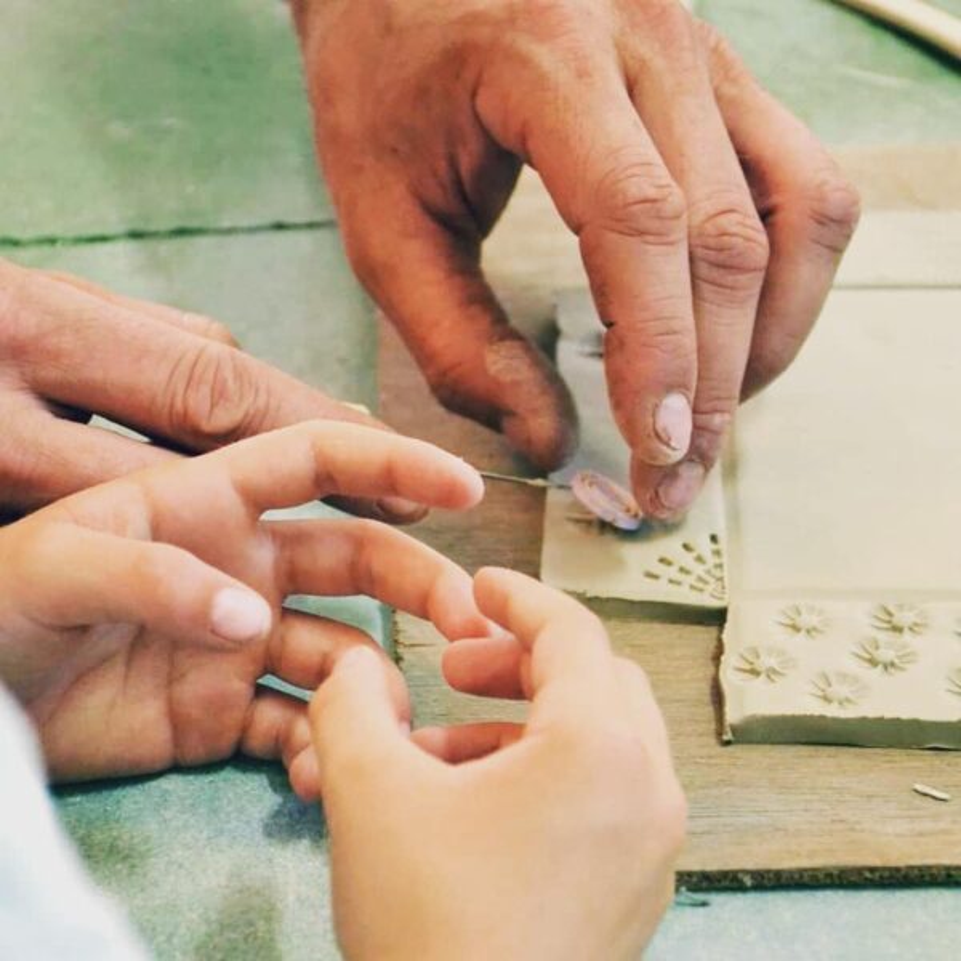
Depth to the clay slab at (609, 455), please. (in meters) About 0.41 m.
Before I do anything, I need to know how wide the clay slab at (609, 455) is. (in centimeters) About 4 cm.
